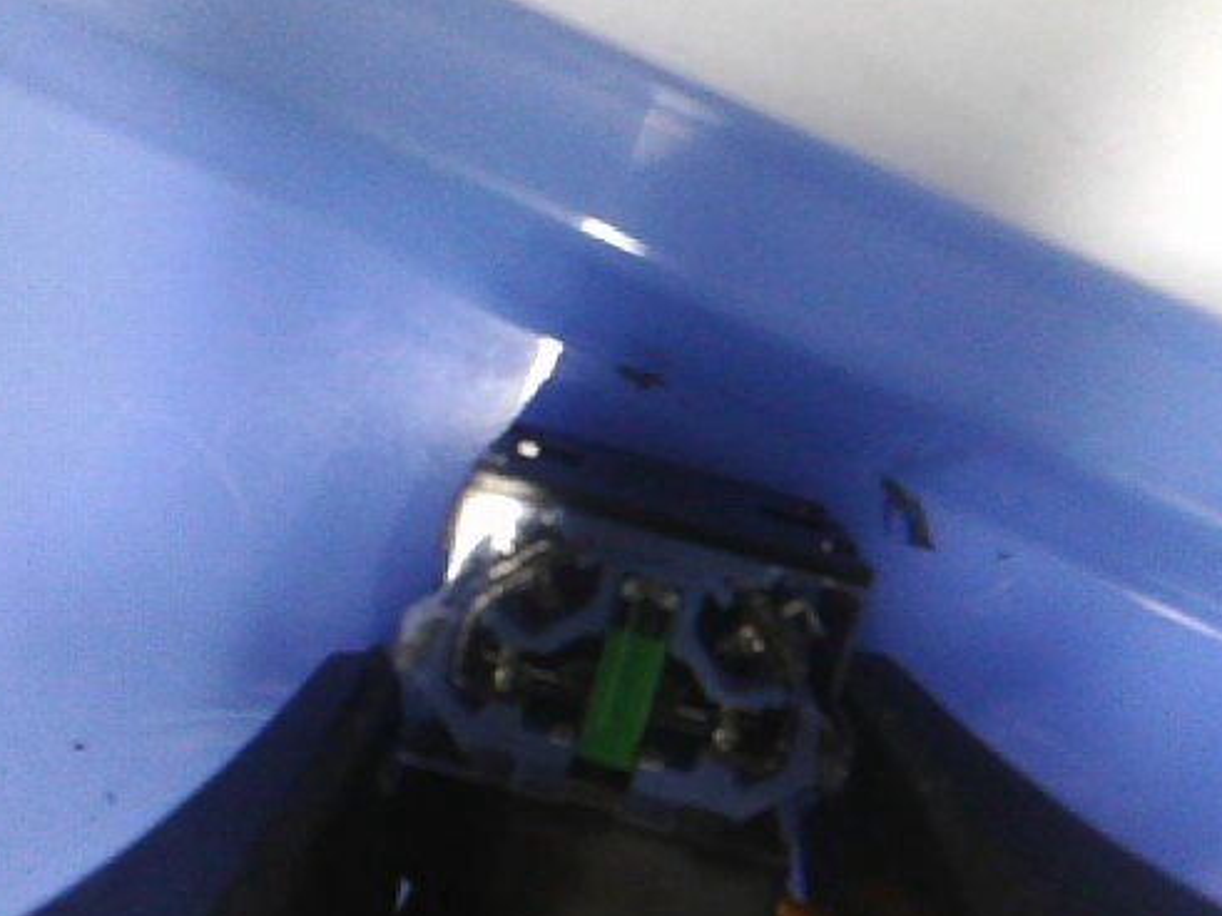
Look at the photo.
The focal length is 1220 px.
Checking: how far is the blue tray from my camera right now (cm)? No need to be exact. 13 cm.
Give the 3D distance separating the blue tray seen at column 182, row 414 and the button seen at column 630, row 663. (in cm) No need to be exact. 6 cm.
What distance separates the button from the camera (cm)? No need to be exact. 10 cm.
